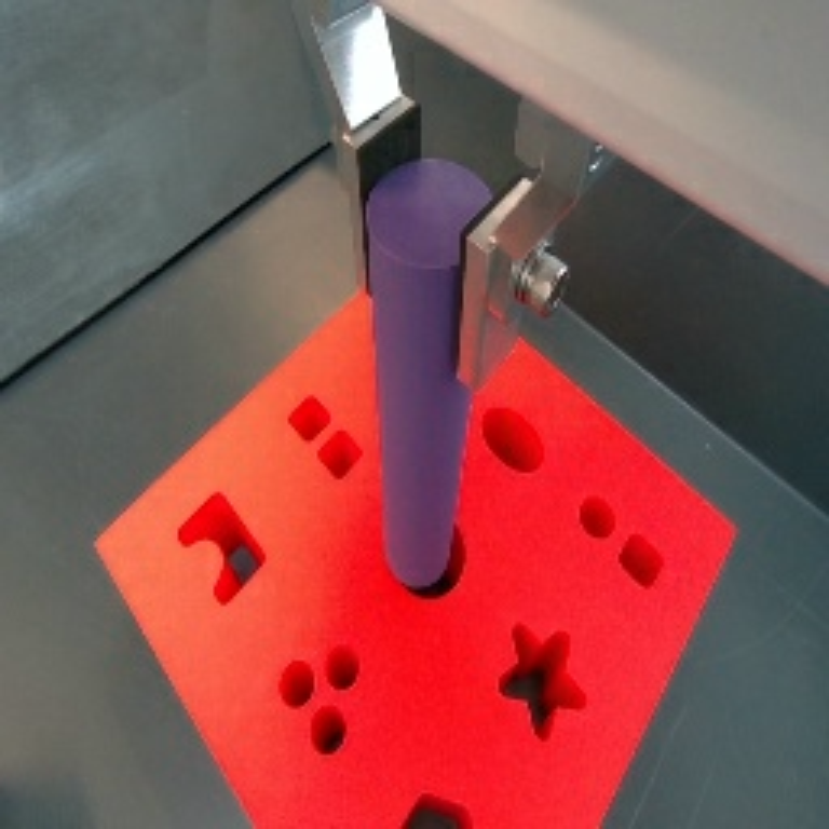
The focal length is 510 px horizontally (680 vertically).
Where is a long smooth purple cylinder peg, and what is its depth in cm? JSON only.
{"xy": [419, 215], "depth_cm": 12.5}
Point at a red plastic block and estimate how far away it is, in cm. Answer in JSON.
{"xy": [539, 626], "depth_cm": 22.9}
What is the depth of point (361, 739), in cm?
20.8
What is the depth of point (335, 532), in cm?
24.8
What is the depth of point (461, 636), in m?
0.227
